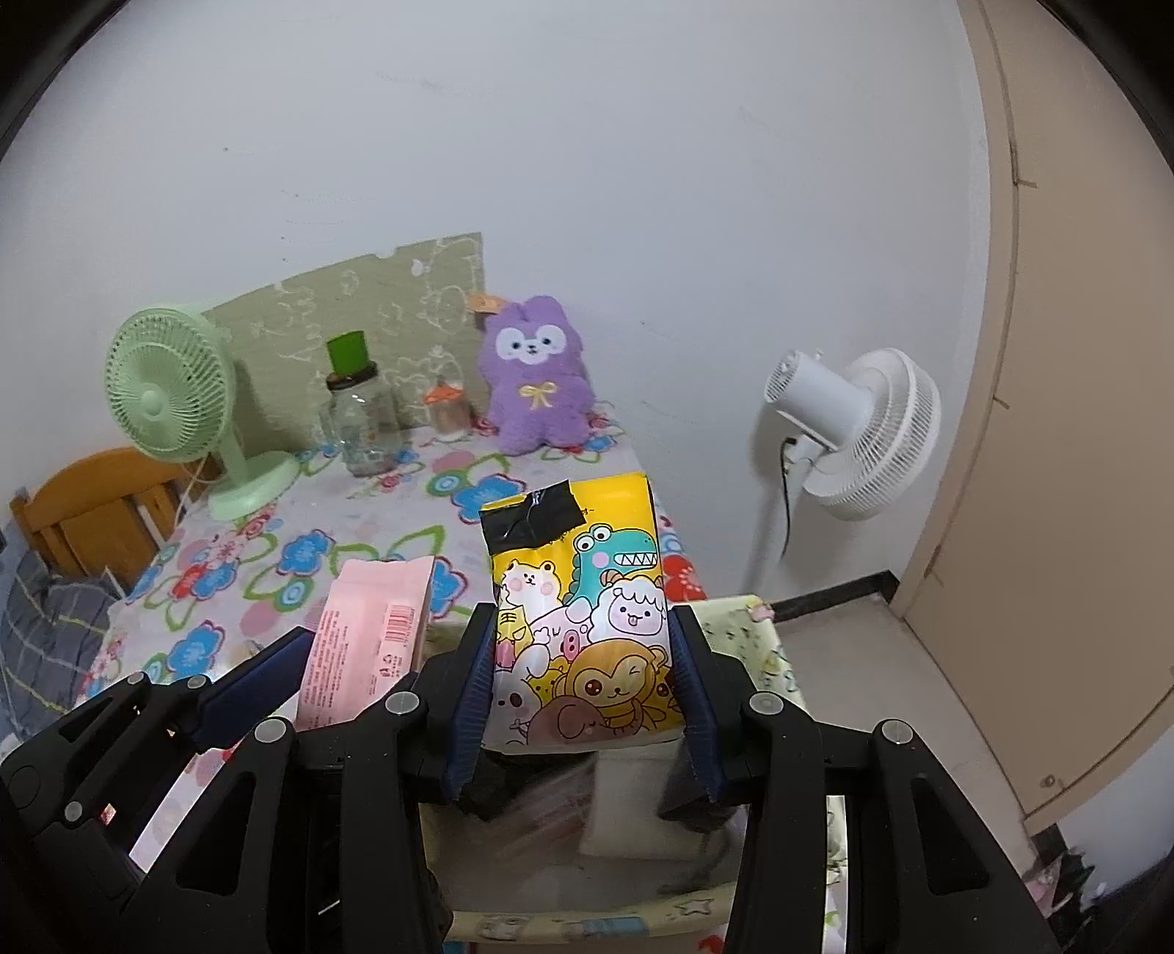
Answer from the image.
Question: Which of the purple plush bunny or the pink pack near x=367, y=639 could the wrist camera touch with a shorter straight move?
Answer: The pink pack

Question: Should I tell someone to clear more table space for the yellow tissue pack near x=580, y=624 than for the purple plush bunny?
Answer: No

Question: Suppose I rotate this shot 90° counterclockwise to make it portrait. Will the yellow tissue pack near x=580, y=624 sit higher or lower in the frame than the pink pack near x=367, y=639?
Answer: Higher

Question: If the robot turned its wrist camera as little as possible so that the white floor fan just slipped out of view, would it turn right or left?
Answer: Left

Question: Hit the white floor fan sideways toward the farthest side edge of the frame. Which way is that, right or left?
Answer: Left

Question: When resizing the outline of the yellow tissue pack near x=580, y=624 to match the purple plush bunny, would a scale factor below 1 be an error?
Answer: Yes

